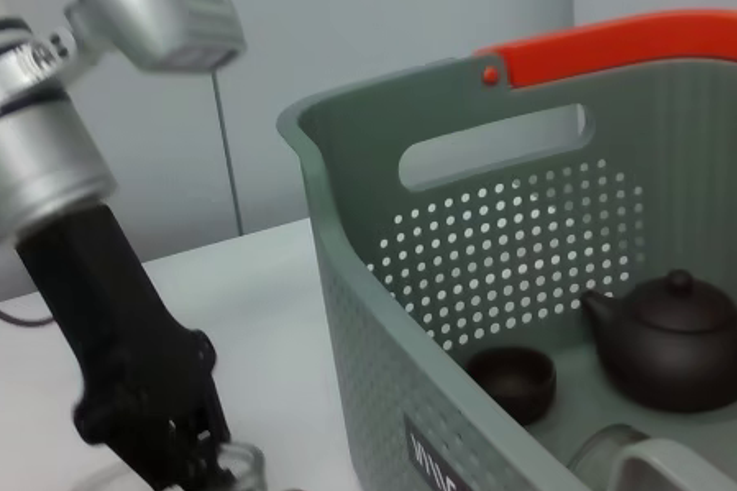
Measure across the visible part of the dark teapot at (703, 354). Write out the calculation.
Real size ≈ 6.8 cm
Edge pixels: (687, 273), (715, 408)
Size in pixels = √((715 − 687)² + (408 − 273)²) = 138 px
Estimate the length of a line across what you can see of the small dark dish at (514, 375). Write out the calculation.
Real size ≈ 4.4 cm
Edge pixels: (492, 349), (549, 406)
Size in pixels = √((549 − 492)² + (406 − 349)²) = 81 px
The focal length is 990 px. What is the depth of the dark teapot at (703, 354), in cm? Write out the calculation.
Distance = focal length × real size / size in pixels = 990 × 6.8 / 138 = 48.8 cm
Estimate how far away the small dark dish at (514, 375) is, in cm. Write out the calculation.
Distance = focal length × real size / size in pixels = 990 × 4.4 / 81 = 53.8 cm
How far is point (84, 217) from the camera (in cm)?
41.9
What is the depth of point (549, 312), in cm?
55.7
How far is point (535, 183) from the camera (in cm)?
53.2
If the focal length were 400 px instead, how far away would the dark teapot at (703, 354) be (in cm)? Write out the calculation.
Distance = focal length × real size / size in pixels = 400 × 6.8 / 138 = 19.7 cm
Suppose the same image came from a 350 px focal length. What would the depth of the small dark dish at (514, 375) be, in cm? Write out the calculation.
Distance = focal length × real size / size in pixels = 350 × 4.4 / 81 = 19.0 cm
